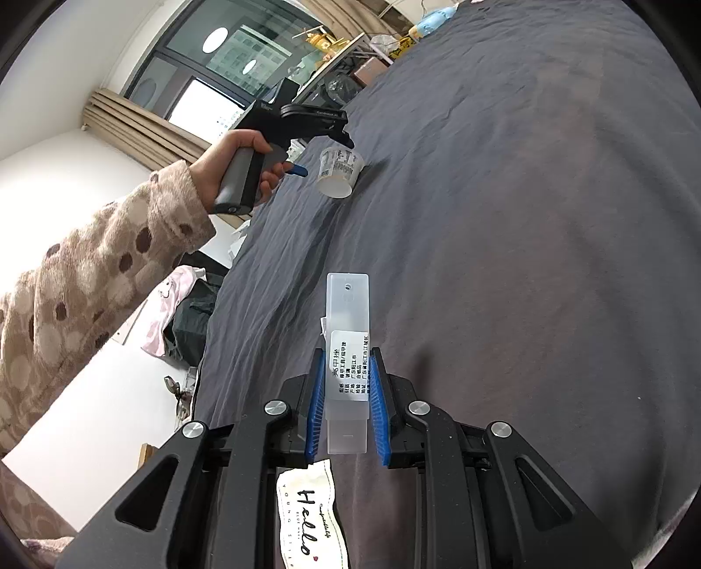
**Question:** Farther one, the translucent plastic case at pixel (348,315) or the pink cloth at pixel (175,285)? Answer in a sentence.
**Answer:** It's the pink cloth.

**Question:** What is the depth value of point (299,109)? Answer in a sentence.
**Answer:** I'd say 24.6 cm.

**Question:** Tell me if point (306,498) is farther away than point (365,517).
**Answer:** Yes.

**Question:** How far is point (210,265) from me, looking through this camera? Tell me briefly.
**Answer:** Somewhere near 150.4 cm.

